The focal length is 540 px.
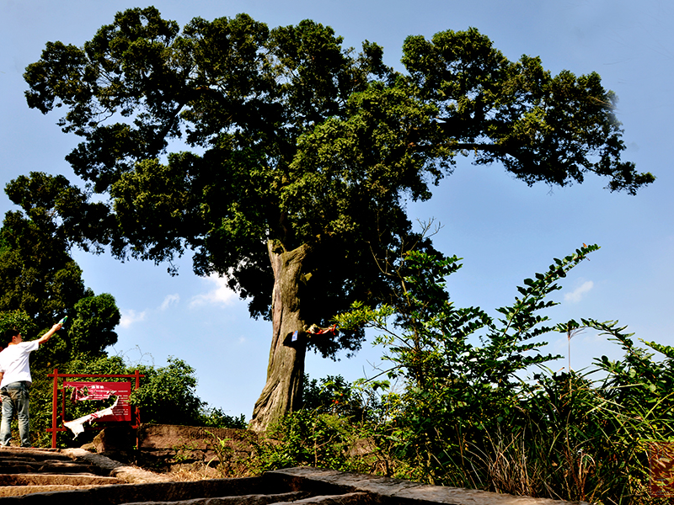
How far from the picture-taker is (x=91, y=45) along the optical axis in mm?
14014

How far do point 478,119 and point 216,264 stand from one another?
26.5 feet

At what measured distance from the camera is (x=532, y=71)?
13093mm

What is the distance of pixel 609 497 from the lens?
280 centimetres

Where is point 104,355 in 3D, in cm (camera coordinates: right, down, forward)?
(-598, 266, 1395)

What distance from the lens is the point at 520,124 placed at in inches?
492

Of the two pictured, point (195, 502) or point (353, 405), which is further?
point (353, 405)

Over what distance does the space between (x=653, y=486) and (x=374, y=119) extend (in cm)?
977

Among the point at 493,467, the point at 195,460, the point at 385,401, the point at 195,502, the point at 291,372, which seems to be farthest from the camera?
the point at 291,372

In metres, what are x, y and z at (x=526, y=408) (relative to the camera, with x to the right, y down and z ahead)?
(1.20, 0.99, 3.45)

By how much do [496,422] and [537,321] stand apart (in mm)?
825

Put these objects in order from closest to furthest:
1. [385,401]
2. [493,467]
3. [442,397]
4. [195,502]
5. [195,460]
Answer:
1. [195,502]
2. [493,467]
3. [442,397]
4. [385,401]
5. [195,460]

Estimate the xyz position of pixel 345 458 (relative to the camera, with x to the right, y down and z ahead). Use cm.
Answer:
(8, 194, 510)

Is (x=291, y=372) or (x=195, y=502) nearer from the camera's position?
(x=195, y=502)

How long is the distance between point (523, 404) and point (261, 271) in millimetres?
12638

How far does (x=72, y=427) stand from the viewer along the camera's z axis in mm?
8151

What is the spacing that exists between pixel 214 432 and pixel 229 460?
2.90m

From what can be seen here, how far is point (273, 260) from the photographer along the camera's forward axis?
1357 cm

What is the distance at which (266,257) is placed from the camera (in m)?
15.3

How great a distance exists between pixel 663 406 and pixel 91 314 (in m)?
15.6

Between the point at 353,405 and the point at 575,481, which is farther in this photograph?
the point at 353,405

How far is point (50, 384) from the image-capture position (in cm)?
1215

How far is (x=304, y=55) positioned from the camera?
1324 centimetres
